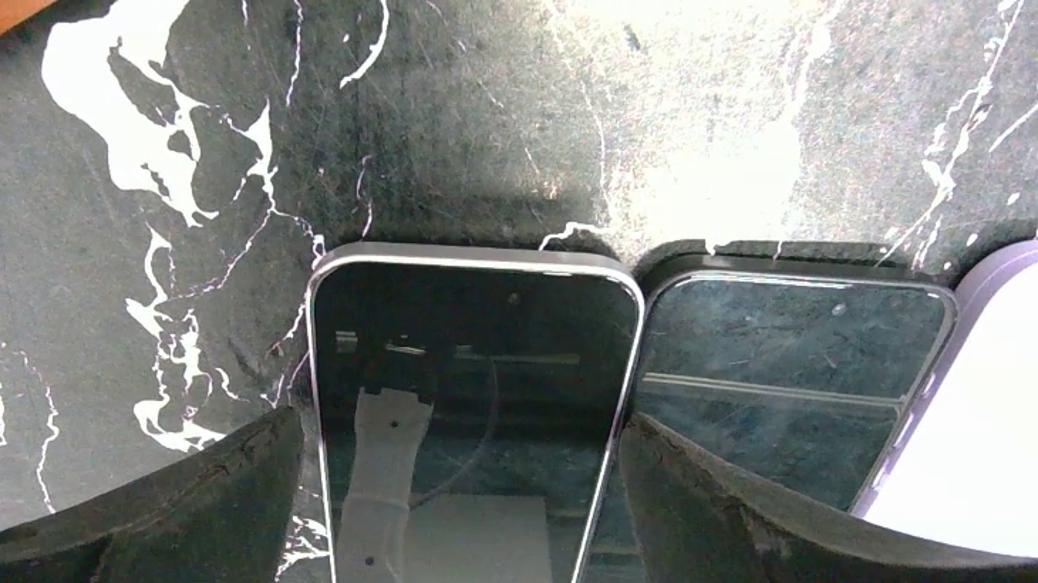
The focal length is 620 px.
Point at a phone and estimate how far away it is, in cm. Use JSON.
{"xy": [474, 341], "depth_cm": 13.4}
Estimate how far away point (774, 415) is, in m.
0.152
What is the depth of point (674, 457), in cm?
11.2
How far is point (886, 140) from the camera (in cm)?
12.2
